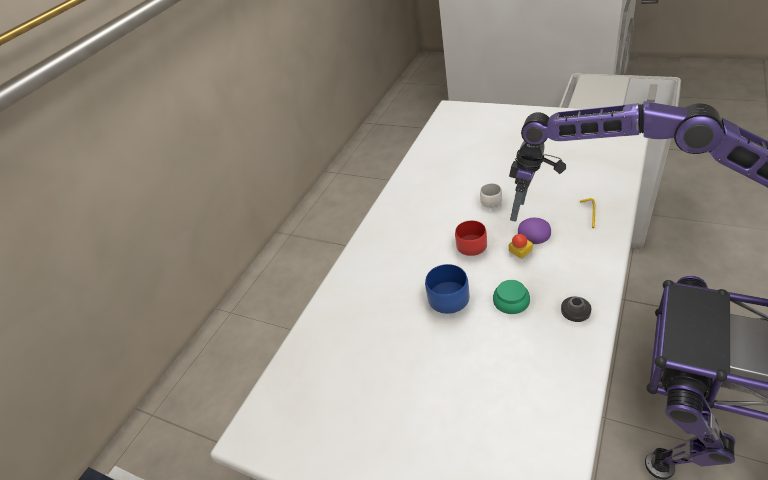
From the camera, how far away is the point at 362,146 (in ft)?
12.037

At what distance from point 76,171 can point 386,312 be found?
1303mm

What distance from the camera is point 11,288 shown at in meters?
1.822

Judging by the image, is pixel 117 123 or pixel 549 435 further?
pixel 117 123

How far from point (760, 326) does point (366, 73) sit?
2.944 meters

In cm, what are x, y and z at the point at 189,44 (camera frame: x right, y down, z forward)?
(-85.3, -85.7, 233.9)

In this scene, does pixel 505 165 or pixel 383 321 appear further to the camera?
pixel 505 165

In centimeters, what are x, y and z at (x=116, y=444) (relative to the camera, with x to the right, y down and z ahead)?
(-114.9, 87.9, 229.3)

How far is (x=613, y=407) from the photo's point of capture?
203.6cm

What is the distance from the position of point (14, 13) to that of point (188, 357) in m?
1.576

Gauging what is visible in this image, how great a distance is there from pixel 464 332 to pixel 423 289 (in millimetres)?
197

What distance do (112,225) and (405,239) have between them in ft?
4.028

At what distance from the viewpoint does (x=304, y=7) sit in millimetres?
3038

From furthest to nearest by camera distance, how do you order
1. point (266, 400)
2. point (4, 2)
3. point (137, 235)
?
point (137, 235), point (4, 2), point (266, 400)

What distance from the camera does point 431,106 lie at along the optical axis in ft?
12.795

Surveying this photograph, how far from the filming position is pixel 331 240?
301.5cm

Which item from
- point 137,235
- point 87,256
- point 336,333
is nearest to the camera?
point 336,333

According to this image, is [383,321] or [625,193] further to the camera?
[625,193]

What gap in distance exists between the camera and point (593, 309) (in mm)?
1415

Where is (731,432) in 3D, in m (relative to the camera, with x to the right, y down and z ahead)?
(1.235, 0.684, 1.897)

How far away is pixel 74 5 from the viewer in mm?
1697

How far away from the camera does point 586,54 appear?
8.652ft

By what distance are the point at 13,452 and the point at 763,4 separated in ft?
15.147
